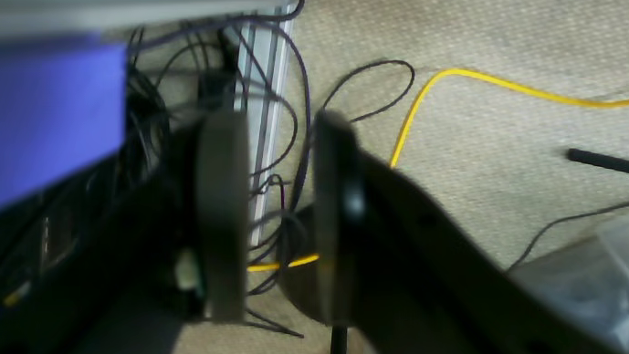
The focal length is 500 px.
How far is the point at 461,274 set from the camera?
72 millimetres

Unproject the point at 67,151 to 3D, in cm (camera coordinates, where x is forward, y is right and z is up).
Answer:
(15.7, -8.1, 0.8)

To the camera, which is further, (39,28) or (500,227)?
(500,227)

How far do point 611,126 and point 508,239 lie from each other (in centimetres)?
20.1

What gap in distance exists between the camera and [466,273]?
2.82 inches

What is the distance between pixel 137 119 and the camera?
0.691 metres

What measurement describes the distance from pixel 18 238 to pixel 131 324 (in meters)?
0.509

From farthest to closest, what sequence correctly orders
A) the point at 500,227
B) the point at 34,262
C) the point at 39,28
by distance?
the point at 500,227
the point at 34,262
the point at 39,28

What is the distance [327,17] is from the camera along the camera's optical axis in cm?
66.5

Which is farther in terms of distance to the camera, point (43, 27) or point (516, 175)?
point (516, 175)

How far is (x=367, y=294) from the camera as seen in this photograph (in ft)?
0.302

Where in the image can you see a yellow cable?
[568,98]

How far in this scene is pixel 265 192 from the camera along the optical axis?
2.444 feet

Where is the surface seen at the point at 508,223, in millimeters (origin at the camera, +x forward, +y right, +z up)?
(743, 276, -66)

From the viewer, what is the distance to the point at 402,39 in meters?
0.668

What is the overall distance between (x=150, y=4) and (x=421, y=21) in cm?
48.4

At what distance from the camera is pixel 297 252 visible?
0.724m

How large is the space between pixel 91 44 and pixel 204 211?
0.112 metres
